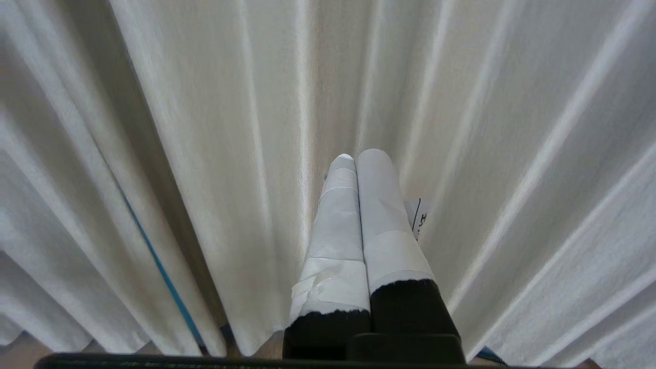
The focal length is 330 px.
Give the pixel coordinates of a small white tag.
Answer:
[422,220]

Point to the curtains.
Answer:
(512, 154)

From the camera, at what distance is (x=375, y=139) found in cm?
47.0
